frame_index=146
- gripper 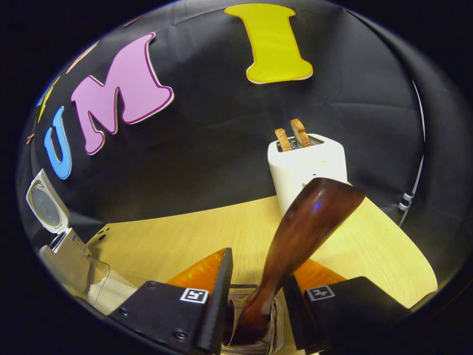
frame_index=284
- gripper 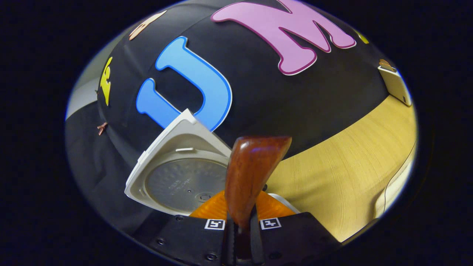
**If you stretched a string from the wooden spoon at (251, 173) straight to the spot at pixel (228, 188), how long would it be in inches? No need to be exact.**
1 inch

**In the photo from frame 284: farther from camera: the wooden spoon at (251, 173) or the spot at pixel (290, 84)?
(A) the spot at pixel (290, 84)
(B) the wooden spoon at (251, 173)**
A

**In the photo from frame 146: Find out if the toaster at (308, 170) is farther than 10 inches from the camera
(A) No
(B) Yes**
A

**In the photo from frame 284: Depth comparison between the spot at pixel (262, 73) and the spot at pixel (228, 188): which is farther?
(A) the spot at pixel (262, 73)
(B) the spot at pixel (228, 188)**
A

